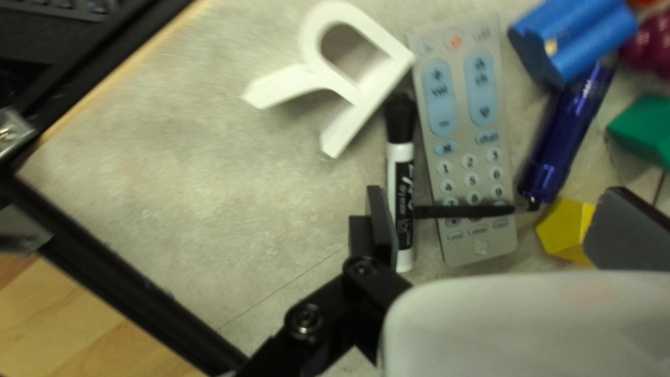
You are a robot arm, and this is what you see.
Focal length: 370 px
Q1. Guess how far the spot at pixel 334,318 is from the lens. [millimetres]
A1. about 97 millimetres

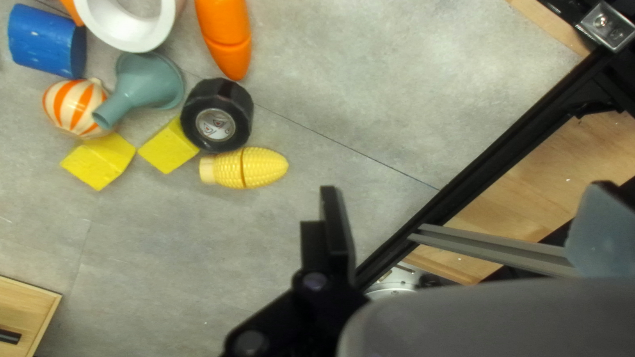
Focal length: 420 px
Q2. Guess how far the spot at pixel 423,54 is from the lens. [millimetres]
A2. about 331 millimetres

